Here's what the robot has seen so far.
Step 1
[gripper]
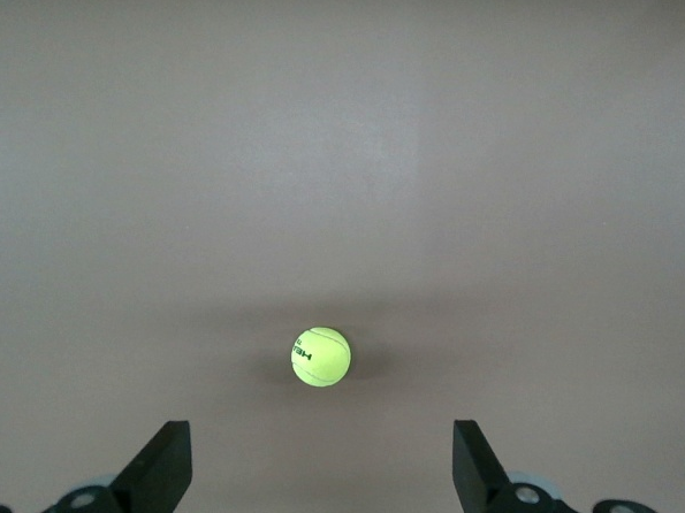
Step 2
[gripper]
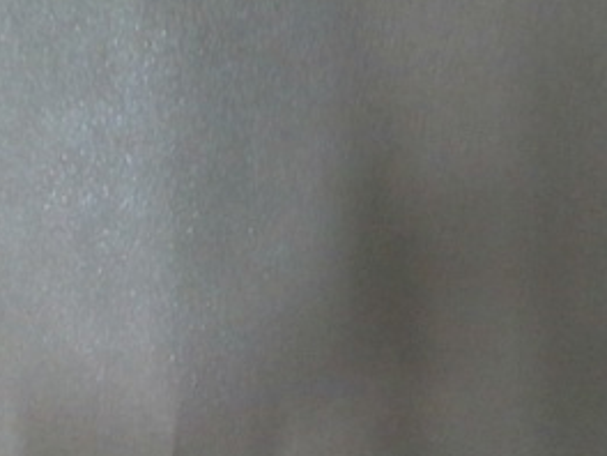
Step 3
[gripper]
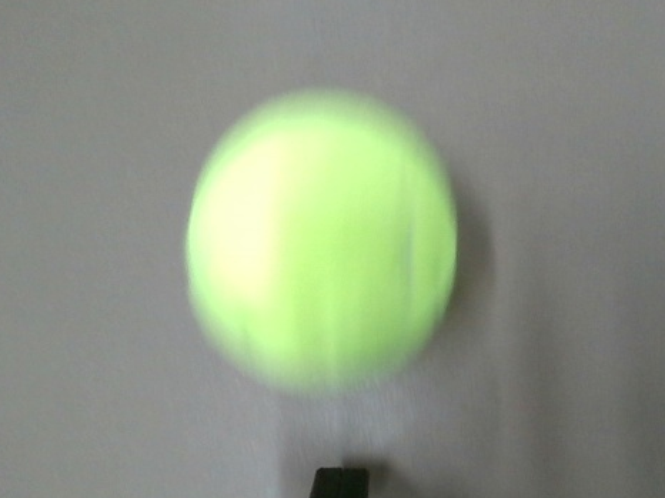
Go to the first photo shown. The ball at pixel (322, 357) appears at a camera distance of 0.473 m.
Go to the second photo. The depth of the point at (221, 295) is 0.153 m.
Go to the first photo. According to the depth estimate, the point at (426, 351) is 0.534 m from the camera.
